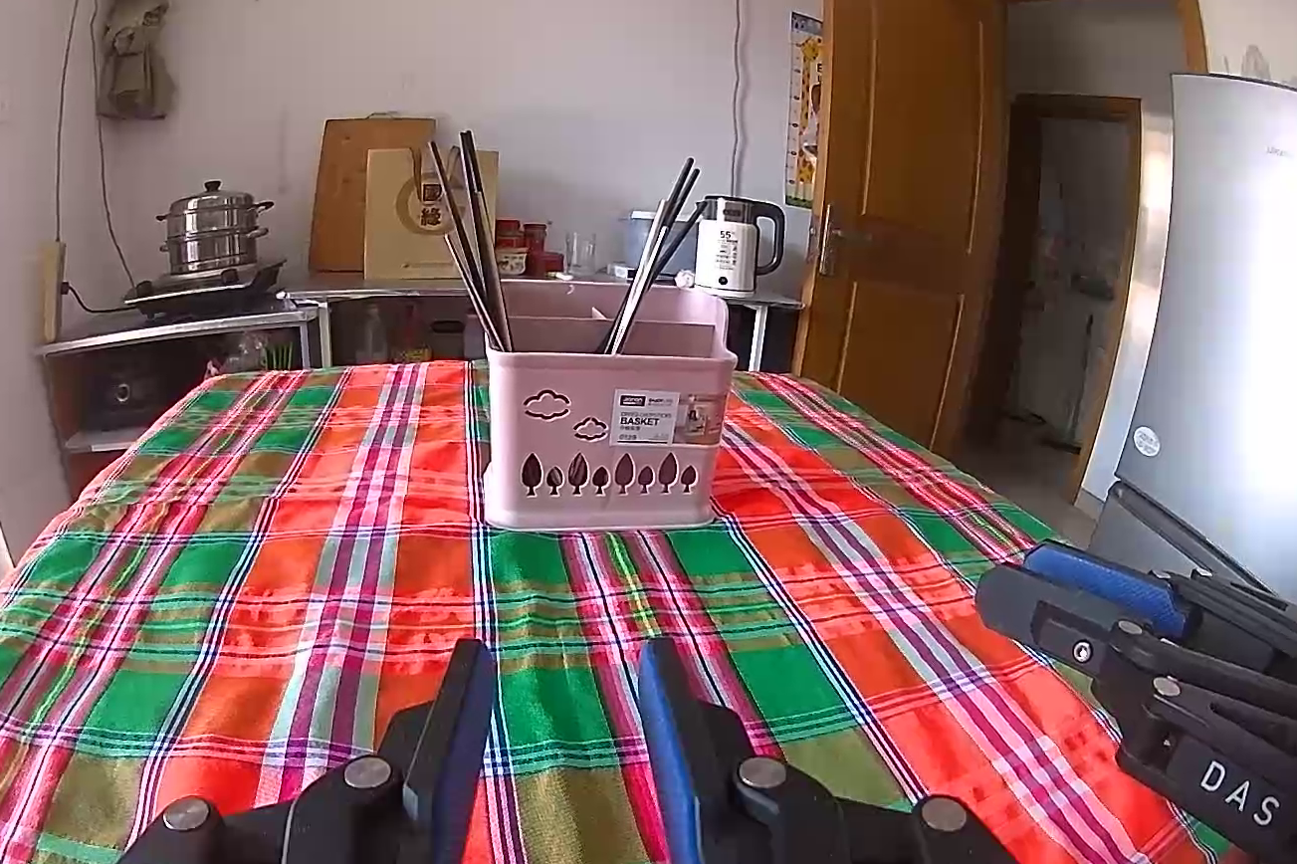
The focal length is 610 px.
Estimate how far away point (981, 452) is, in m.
2.686
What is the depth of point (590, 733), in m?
0.233
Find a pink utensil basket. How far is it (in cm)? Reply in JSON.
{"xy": [596, 441], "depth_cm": 36.0}
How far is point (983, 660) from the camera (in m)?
0.269
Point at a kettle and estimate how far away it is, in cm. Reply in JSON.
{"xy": [729, 266], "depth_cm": 131.4}
